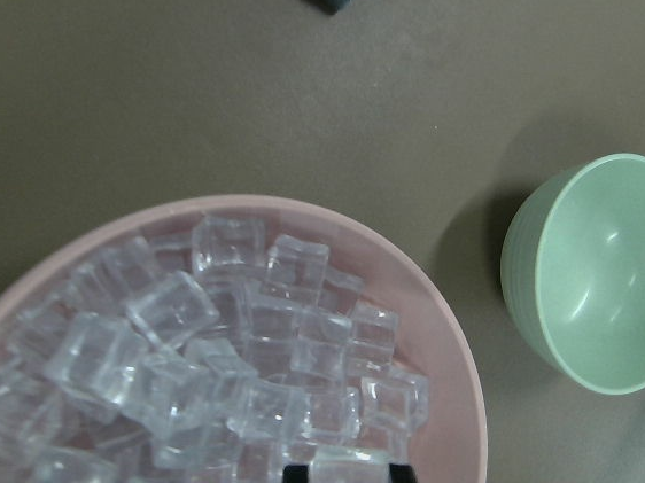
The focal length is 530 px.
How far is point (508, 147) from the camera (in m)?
0.34
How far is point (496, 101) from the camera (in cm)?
33.3
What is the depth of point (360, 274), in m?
0.22
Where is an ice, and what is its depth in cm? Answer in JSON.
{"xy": [177, 310], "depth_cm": 19.4}
